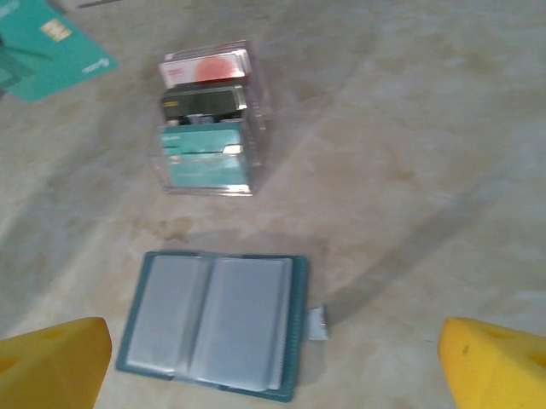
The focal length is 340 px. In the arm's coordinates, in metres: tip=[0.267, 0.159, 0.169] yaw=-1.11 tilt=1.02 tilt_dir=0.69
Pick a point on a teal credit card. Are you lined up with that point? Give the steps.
Teal credit card: at (51, 48)
Where the gripper would land if lowered vertically: (356, 374)
Error right in the picture ≈ -0.103 m
Error up in the picture ≈ 0.133 m
Picture right, in the arm's axes = (cos(yaw), sin(yaw)) = (cos(-1.11), sin(-1.11)) = (0.445, -0.896)
Picture up, in the arm's axes = (-sin(yaw), cos(yaw)) = (0.896, 0.445)
Move = error right * picture right + error up * picture up = -0.103 * (0.445, -0.896) + 0.133 * (0.896, 0.445) = (0.073, 0.151) m
Target = tip + move = (0.267, 0.159) + (0.073, 0.151) = (0.340, 0.310) m
Distance to move = sqrt(0.073^2 + 0.151^2) = 0.168 m
Lined up (within 0.02 m)? 0.168 >= 0.02, so no
